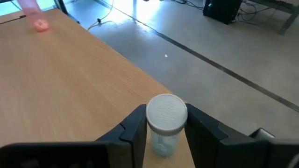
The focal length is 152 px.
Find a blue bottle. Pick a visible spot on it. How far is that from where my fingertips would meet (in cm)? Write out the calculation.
Where the fingertips would meet: at (167, 110), depth ≈ 10.9 cm
Blue bottle: at (166, 116), depth ≈ 8.9 cm
Ahead = object depth − fingertip depth = 8.9 − 10.9 = -2.0 cm
Right of the fingertips ≈ -0.2 cm
Down from the fingertips ≈ 0.0 cm
Straight-line distance = √(ahead² + right² + down²) = √((-2.0)² + (-0.2)² + 0.0²) = 2.0 cm
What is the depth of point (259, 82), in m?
1.51
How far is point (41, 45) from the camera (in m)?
0.22
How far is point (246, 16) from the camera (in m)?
2.39
